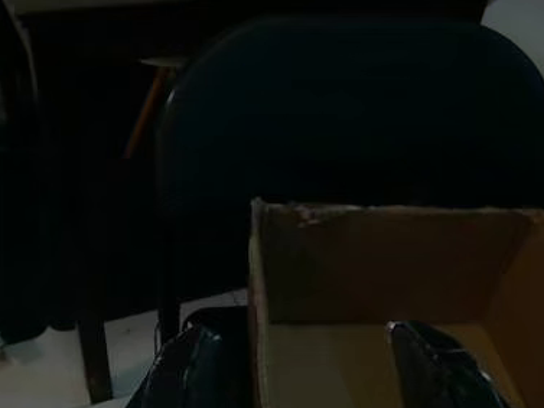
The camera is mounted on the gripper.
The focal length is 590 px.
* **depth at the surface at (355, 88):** 57.5 cm.
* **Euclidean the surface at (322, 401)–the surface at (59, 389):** 61.9 cm.
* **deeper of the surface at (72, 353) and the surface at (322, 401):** The surface at (72, 353).
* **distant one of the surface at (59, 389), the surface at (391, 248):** The surface at (59, 389).
